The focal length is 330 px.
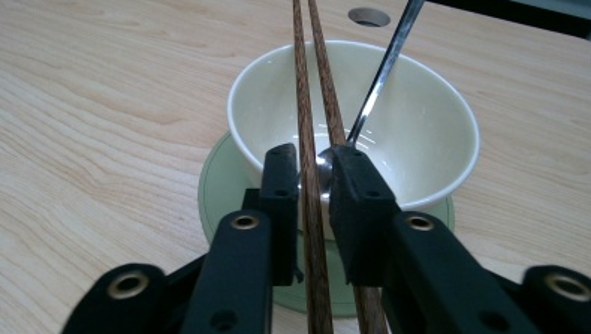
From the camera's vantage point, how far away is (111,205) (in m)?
0.19

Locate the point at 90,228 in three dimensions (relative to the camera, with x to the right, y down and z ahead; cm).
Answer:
(-11.7, 3.5, 18.2)

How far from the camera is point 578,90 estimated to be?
30.6cm

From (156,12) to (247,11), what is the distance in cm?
10.1

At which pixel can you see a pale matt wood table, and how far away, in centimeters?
(83, 95), 25.5 centimeters

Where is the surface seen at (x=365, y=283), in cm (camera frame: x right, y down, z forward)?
(1.7, 2.9, 8.1)

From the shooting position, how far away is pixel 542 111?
283 mm

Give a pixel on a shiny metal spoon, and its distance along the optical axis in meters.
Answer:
[388,56], 0.190 meters

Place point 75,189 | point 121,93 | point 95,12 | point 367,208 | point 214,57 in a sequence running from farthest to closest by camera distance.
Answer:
1. point 95,12
2. point 214,57
3. point 121,93
4. point 75,189
5. point 367,208

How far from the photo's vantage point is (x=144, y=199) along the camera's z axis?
0.20m

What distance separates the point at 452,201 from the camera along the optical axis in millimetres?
208

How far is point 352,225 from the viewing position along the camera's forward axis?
7.8 centimetres

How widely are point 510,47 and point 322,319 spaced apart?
15.38 inches

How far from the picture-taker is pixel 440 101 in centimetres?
17.8

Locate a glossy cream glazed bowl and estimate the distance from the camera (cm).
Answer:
[419, 132], 19.4 cm

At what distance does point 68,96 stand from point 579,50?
19.97 inches

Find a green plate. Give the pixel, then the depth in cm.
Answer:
(214,180), 20.5 cm

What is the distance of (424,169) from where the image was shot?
18.6cm

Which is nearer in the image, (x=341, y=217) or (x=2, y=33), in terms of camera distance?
(x=341, y=217)

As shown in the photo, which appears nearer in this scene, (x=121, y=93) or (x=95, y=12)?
(x=121, y=93)

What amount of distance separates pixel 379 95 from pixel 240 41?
0.18 metres
